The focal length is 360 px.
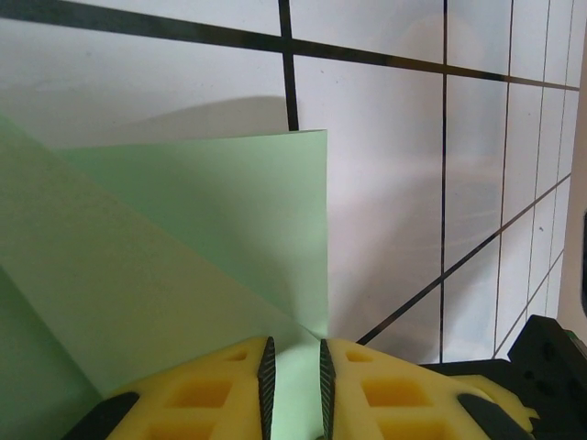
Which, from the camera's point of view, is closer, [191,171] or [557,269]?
[191,171]

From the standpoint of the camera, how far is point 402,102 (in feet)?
0.452

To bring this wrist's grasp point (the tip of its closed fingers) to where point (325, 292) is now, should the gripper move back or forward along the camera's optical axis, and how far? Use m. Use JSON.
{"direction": "forward", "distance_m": 0.020}

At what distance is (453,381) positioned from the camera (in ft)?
0.221

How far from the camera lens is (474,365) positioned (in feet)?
0.417

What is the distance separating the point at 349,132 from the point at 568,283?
603 mm

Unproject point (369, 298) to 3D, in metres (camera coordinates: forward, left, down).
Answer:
(0.136, -0.029, 0.028)

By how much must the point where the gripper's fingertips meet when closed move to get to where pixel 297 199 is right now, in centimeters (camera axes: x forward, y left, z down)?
(0.5, 0.0, -4.0)

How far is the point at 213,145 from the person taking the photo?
0.260ft

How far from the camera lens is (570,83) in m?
0.382

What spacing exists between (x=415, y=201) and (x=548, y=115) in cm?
26.4

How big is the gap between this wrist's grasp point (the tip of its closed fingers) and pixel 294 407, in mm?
25

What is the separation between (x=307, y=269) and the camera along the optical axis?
105 mm

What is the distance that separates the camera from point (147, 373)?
73 mm

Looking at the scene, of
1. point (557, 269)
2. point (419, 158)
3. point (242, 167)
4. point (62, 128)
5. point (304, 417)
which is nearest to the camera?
point (62, 128)

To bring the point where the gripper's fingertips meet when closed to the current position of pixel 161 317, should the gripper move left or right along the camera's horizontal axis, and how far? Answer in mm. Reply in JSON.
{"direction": "left", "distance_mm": 28}

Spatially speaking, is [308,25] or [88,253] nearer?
[88,253]

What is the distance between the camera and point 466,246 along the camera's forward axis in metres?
0.205

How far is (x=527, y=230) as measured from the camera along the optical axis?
311mm

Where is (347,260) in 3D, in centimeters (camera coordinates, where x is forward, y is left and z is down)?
(12.3, -1.9, 1.3)

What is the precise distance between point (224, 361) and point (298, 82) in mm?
72

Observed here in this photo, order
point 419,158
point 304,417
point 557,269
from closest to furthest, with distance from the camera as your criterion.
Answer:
point 304,417, point 419,158, point 557,269

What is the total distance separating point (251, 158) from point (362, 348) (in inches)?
2.01

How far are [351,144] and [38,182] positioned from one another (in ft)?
0.286

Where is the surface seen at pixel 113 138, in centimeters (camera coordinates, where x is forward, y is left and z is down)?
(6.6, 3.3, -1.5)

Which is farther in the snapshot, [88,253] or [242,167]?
[242,167]

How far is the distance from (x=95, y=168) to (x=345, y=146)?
7.5 centimetres
